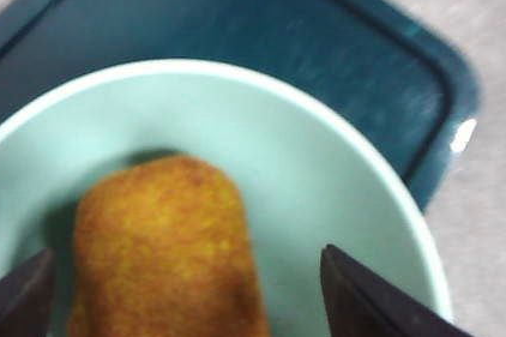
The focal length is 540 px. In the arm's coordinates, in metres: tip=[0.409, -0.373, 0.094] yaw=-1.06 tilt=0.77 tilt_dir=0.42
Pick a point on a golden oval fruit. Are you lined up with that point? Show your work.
Golden oval fruit: pixel (167, 286)
Going straight down, the gripper lands at: (189, 274)
Gap right in the image ≈ -0.006 m
Gap up in the image ≈ -0.002 m
Image right, in the arm's axes = (cos(yaw), sin(yaw)) = (cos(-1.06), sin(-1.06)) = (0.489, -0.872)
Image up, in the arm's axes = (-sin(yaw), cos(yaw)) = (0.872, 0.489)
Move = gap right · image right + gap up · image up = -0.006 · (0.489, -0.872) + (-0.002) · (0.872, 0.489) = (-0.005, 0.004) m
Target = tip + move = (0.409, -0.373) + (-0.005, 0.004) = (0.404, -0.369) m
Length of the move = √((-0.005)² + 0.004²) = 0.006 m
Lined up (within 0.02 m)? 0.006 < 0.02, so yes
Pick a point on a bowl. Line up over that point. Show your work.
Bowl: pixel (338, 156)
Going straight down, the gripper lands at: (189, 274)
Gap right in the image ≈ 0.041 m
Gap up in the image ≈ 0.032 m
Image right, in the arm's axes = (cos(yaw), sin(yaw)) = (cos(-1.06), sin(-1.06)) = (0.489, -0.872)
Image up, in the arm's axes = (-sin(yaw), cos(yaw)) = (0.872, 0.489)
Move = gap right · image right + gap up · image up = 0.041 · (0.489, -0.872) + 0.032 · (0.872, 0.489) = (0.048, -0.020) m
Target = tip + move = (0.409, -0.373) + (0.048, -0.020) = (0.457, -0.393) m
Length of the move = √(0.048² + (-0.020)²) = 0.052 m
Lined up before the move (within 0.02 m)? 0.052 ≥ 0.02, so no
